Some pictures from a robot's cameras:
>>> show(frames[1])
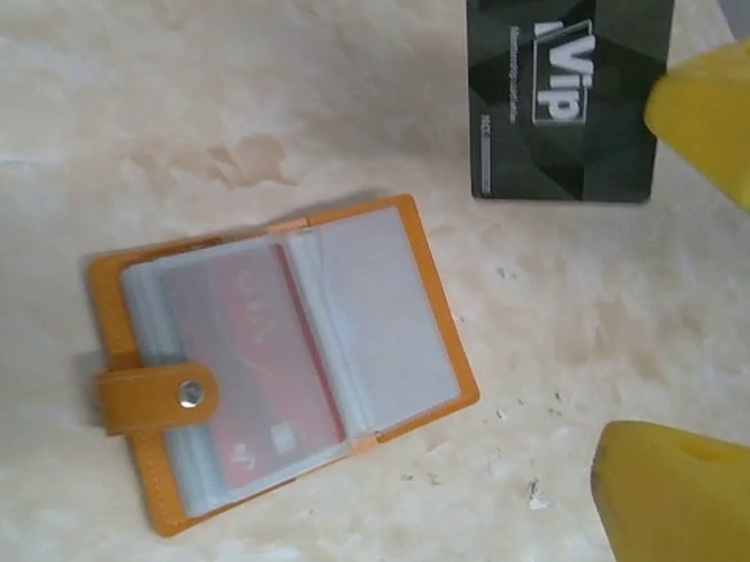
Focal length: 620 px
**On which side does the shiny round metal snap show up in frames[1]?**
left

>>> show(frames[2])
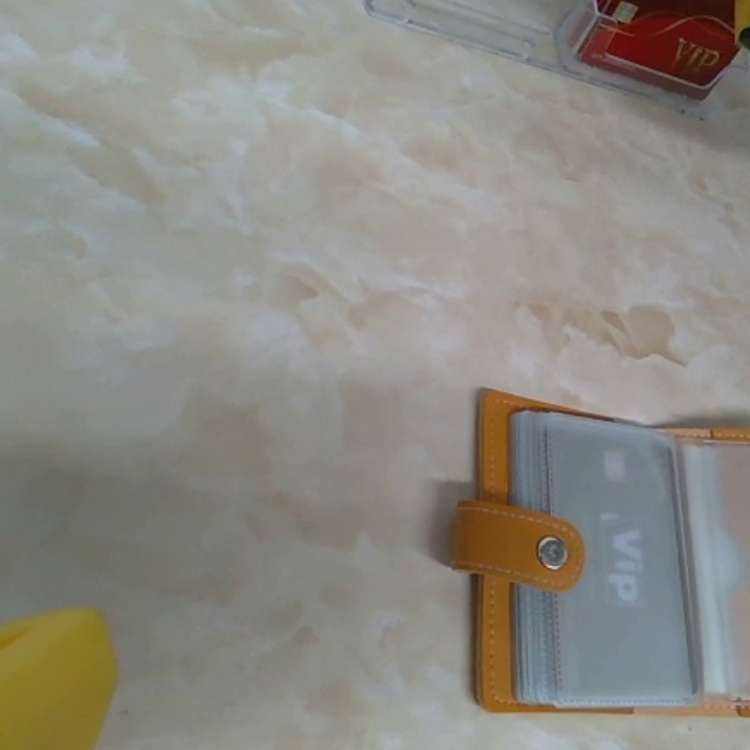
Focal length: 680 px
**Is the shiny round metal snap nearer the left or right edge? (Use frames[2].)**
right

